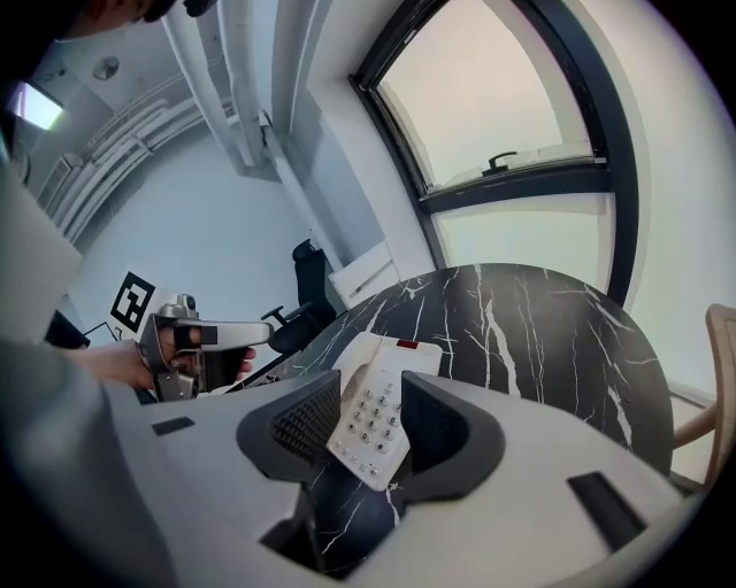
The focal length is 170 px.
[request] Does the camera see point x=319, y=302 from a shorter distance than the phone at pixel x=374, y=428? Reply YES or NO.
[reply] NO.
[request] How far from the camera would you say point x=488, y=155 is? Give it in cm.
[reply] 48.0 cm.
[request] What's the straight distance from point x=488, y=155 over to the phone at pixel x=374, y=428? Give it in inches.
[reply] 34.0 in.
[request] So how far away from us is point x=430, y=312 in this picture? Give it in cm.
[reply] 39.3 cm.
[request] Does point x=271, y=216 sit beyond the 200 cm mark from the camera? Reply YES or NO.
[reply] NO.
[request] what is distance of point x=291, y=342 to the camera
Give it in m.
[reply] 1.151 m.
